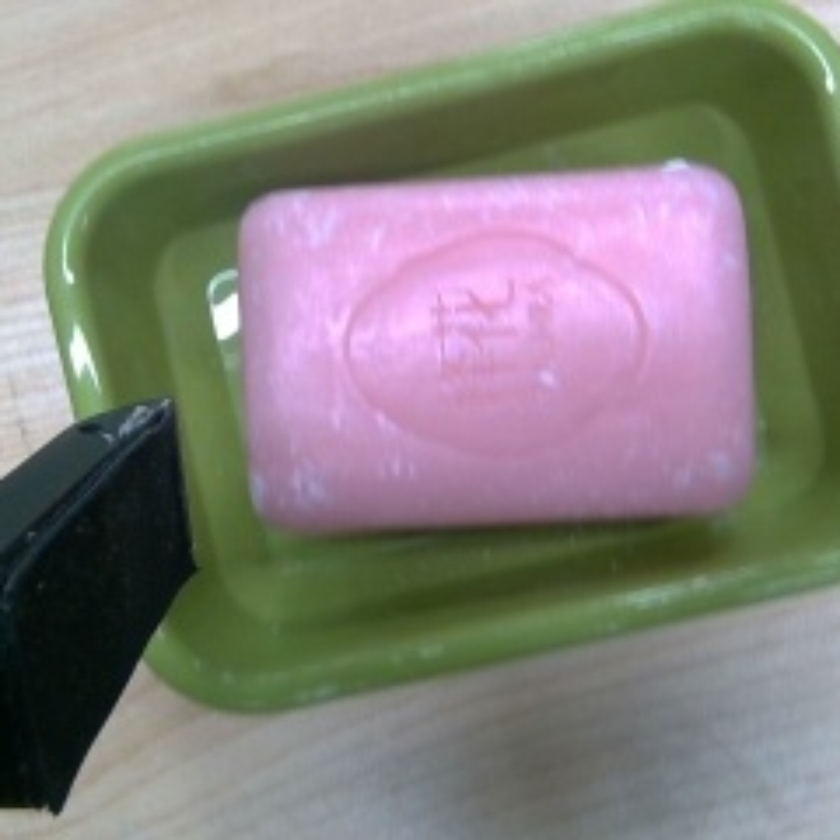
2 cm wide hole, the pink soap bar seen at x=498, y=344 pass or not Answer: no
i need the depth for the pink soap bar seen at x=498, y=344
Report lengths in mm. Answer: around 109 mm
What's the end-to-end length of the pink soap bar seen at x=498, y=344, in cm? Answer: around 7.6 cm
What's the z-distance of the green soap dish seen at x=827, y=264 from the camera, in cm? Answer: around 12.1 cm
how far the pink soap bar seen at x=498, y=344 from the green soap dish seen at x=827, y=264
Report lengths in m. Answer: around 0.057 m
